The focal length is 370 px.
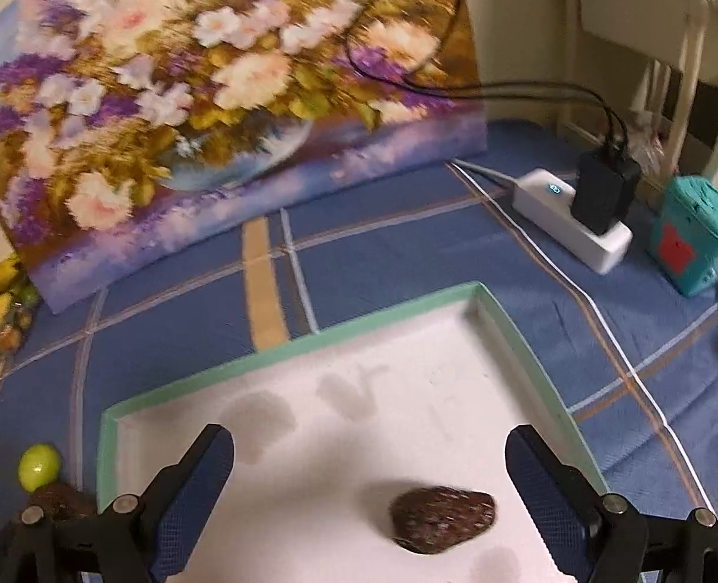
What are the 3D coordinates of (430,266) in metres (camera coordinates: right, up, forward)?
(0.058, 0.021, 0.290)

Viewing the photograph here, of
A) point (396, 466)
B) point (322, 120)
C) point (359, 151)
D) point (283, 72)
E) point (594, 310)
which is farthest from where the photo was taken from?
point (359, 151)

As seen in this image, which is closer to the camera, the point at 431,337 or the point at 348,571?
the point at 348,571

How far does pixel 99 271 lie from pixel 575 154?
61.0 centimetres

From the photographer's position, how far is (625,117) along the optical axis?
41.7 cm

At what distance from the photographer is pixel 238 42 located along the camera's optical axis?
27.4cm

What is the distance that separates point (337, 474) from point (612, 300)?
244mm

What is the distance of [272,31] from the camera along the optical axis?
0.277m

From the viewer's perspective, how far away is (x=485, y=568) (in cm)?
14.3

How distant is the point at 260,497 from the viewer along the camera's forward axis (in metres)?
0.189

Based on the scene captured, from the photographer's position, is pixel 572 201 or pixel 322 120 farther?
pixel 322 120

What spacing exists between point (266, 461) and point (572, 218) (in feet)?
1.003

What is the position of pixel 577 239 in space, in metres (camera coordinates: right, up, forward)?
(0.187, 0.049, 0.272)

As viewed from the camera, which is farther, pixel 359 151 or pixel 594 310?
pixel 359 151

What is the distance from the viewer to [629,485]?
0.502 feet

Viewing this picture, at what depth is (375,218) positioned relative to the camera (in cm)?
34.4

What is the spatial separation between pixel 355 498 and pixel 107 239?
0.368 meters

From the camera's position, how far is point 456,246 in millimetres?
303

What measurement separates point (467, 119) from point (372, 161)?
0.404 feet

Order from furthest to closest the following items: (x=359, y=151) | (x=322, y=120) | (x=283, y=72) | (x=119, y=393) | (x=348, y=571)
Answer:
(x=359, y=151), (x=322, y=120), (x=283, y=72), (x=119, y=393), (x=348, y=571)

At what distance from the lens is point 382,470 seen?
0.628 ft

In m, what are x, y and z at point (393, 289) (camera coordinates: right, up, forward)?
(0.026, 0.002, 0.279)

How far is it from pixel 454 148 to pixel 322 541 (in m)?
0.401
